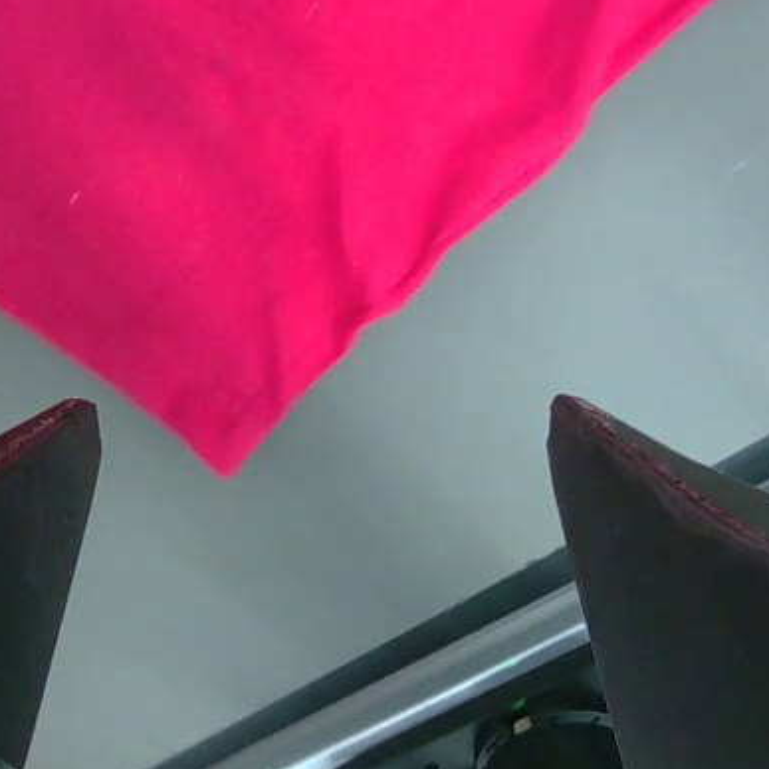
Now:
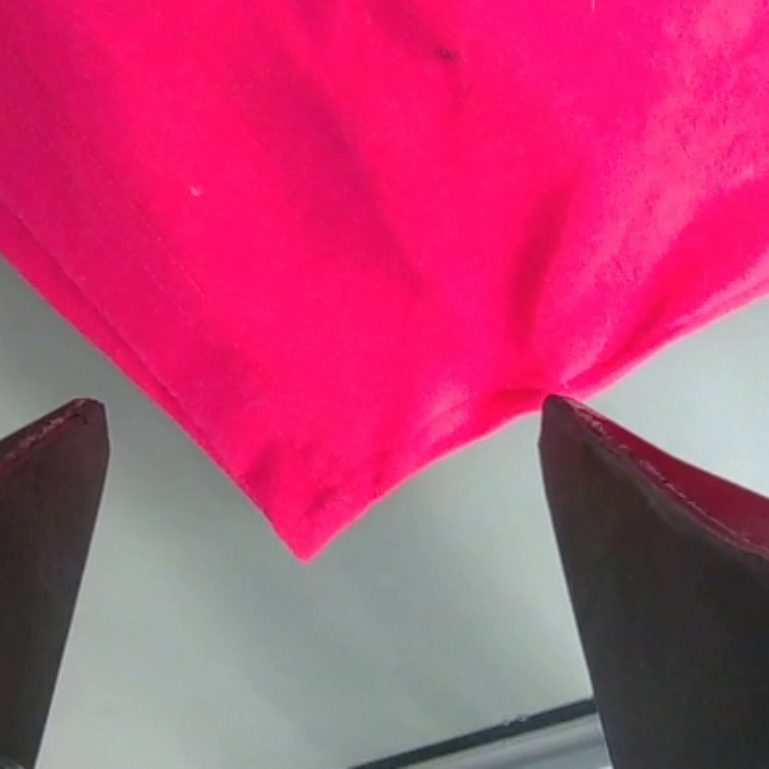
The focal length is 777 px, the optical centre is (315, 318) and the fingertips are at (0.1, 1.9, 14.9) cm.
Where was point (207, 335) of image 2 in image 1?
[110, 308]
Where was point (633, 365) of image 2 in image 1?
[427, 272]
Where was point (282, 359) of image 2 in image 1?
[171, 318]
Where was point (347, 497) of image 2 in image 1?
[251, 421]
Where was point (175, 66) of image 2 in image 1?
[35, 110]
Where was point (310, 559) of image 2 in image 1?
[233, 477]
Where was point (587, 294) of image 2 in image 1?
[377, 227]
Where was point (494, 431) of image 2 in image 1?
[349, 347]
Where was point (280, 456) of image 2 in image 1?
[190, 396]
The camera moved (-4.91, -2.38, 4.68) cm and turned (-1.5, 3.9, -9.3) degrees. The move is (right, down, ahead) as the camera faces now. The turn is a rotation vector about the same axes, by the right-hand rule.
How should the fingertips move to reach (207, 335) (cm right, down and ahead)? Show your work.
Match in image 1: (110, 308)
Lens distortion: small
Without the rotation = (110, 308) rotated by (1.5, -3.9, 9.3) degrees = (58, 249)
Shift in x = 58 − 207 = -149 px
Pixels from centre = 58 − 315 = -257 px
Depth = (focal length × move right − pixels from centre × move ahead) ÷ shift = (777 × (-4.91) − (-257) × 4.68) ÷ (-149) = (-3815.07 − (-1202.76)) ÷ (-149) = -2612.31 ÷ (-149) = 17.5 cm
Right of the camera = (x − centre x) × depth ÷ focal length = (207 − 315) × 17.5 ÷ 777 = -2.4 cm
Down from the camera = (y − centre y) × depth ÷ focal length = (335 − 318) × 17.5 ÷ 777 = 0.4 cm
Offset = (right, down, depth) − fingertips = (-2.4, 0.4, 17.5) − (0.1, 1.9, 14.9) = (-2.5, -1.5, 2.6) cm
Between the fingers? no
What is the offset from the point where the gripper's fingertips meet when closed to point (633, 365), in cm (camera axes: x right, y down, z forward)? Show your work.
Match in image 1: (427, 272)
Lens distortion: small
Without the rotation = (427, 272) rotated by (1.5, -3.9, 9.3) degrees = (381, 266)
Shift in x = 381 − 633 = -252 px
Pixels from centre = 381 − 315 = 66 px
Depth = (focal length × move right − pixels from centre × move ahead) ÷ shift = (777 × (-4.91) − 66 × 4.68) ÷ (-252) = (-3815.07 − 308.88) ÷ (-252) = -4123.95 ÷ (-252) = 16.4 cm
Right of the camera = (x − centre x) × depth ÷ focal length = (633 − 315) × 16.4 ÷ 777 = 6.7 cm
Down from the camera = (y − centre y) × depth ÷ focal length = (365 − 318) × 16.4 ÷ 777 = 1.0 cm
Offset = (right, down, depth) − fingertips = (6.7, 1.0, 16.4) − (0.1, 1.9, 14.9) = (6.6, -0.9, 1.5) cm
Between the fingers? no
